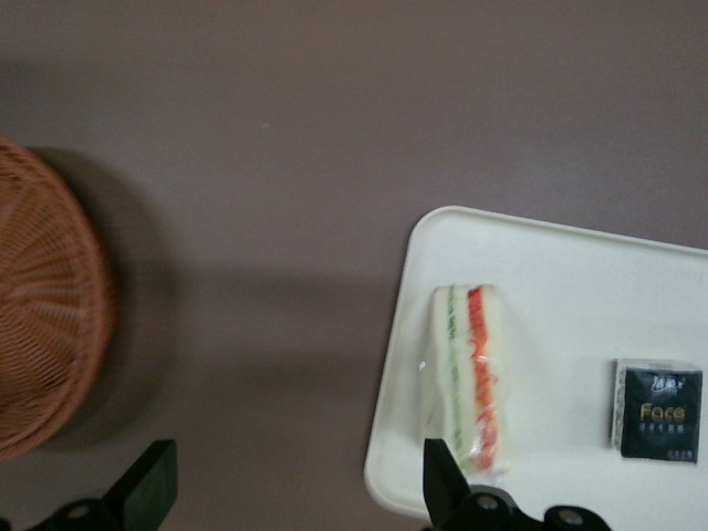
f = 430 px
pixel (299, 207) observed depth	38cm
pixel (566, 238) observed depth	35cm
pixel (587, 204) observed depth	35cm
pixel (378, 184) observed depth	37cm
pixel (585, 233) observed depth	35cm
pixel (343, 333) observed depth	38cm
